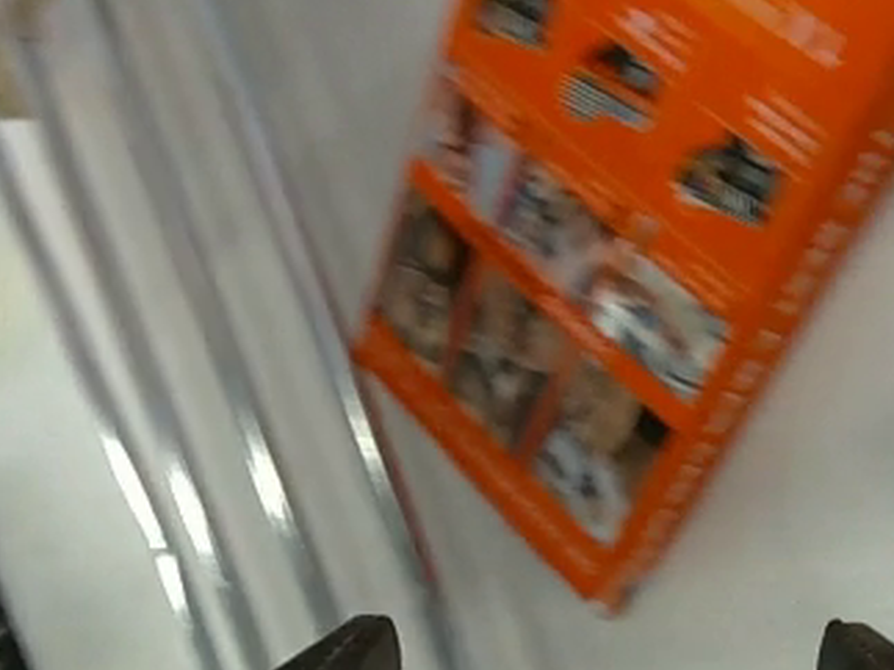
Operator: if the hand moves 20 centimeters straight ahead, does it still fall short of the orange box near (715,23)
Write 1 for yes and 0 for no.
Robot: 0
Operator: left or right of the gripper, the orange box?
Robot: Right
